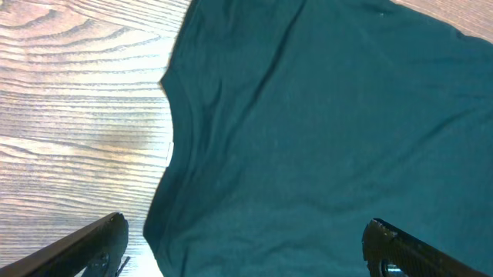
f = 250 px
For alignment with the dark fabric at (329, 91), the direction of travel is right.
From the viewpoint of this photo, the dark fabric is 31.9 cm away.
